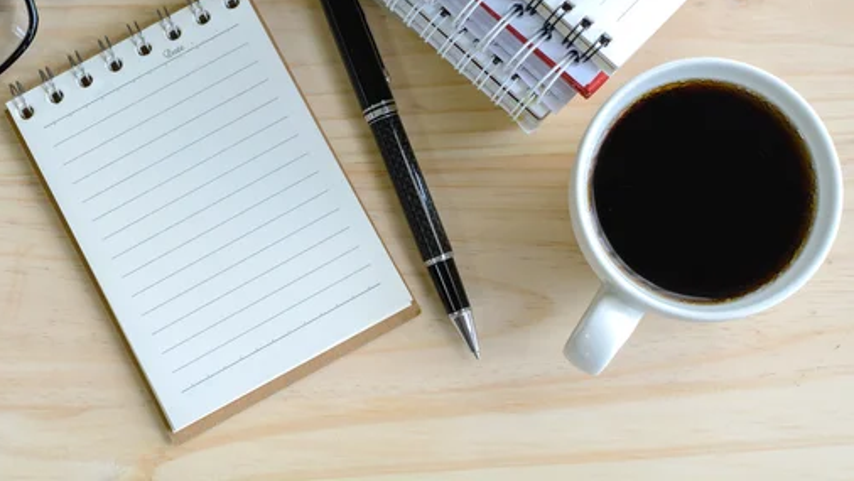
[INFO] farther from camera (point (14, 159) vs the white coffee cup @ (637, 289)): Point (14, 159)
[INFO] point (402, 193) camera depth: 55 cm
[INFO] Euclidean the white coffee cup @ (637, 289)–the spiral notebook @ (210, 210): 16 cm
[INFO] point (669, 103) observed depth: 51 cm
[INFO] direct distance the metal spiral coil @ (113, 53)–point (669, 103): 19 cm
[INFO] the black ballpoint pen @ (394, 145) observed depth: 55 cm
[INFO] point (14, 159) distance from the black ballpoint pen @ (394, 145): 14 cm
